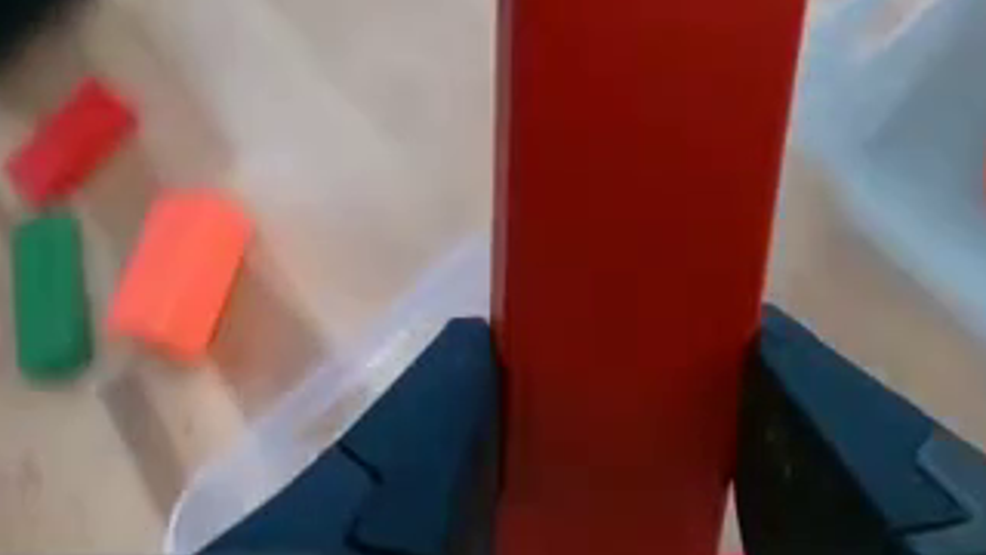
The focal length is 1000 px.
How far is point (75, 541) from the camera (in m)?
0.359
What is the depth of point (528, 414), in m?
0.095
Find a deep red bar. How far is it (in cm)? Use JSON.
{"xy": [645, 152], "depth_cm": 8.6}
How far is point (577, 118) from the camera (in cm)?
8.5
